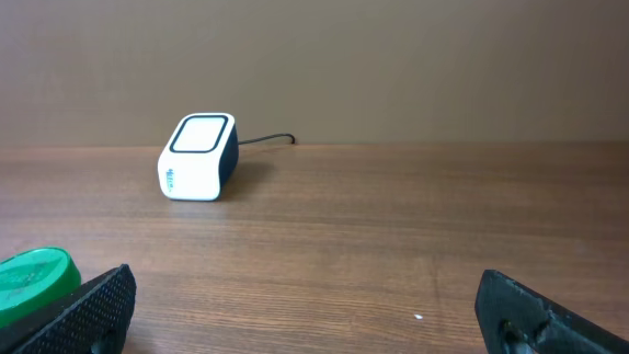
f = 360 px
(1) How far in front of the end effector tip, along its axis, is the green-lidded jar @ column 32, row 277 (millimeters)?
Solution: Still 120 millimeters.
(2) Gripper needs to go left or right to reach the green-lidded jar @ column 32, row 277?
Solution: That's left.
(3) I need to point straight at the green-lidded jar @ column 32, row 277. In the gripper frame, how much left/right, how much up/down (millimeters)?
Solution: Move the gripper 197 millimeters left and 113 millimeters down.
